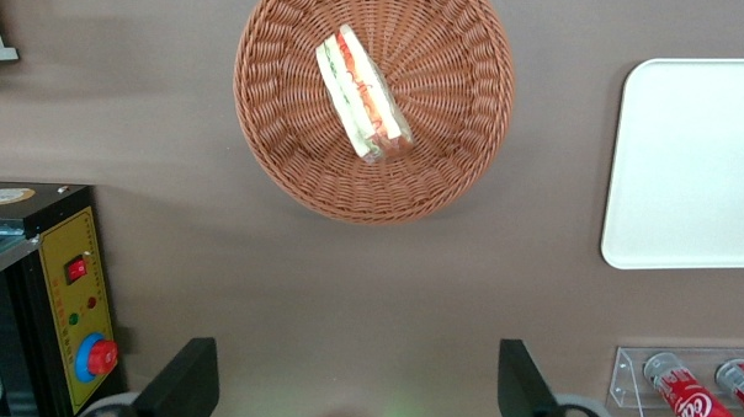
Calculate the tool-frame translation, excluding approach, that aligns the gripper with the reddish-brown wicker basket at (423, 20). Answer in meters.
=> Right: 0.042 meters, then up: 0.179 meters.
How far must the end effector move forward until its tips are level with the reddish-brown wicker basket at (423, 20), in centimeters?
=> 39.0 centimeters.
